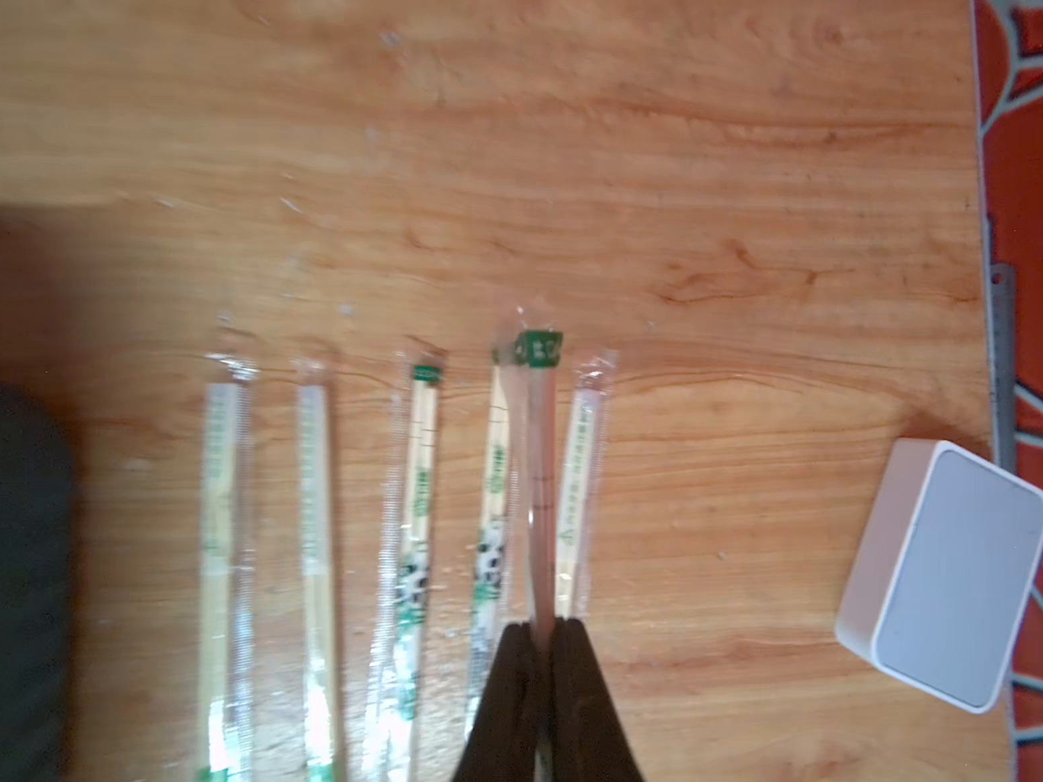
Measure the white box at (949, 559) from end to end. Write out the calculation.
True span: about 10.3 cm
Opposite edges: (907, 683), (984, 460)
Span in the image = sqrt((984 - 907)^2 + (683 - 460)^2) = 236 px
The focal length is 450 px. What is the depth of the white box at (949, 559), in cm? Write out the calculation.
Distance from the camera = focal length * true span / span in the image = 450 * 10.3 / 236 = 19.6 cm
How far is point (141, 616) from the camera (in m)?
0.184
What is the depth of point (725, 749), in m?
0.216
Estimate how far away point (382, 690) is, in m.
0.196
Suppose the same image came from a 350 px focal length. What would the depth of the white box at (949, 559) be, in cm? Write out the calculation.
Distance from the camera = focal length * true span / span in the image = 350 * 10.3 / 236 = 15.3 cm
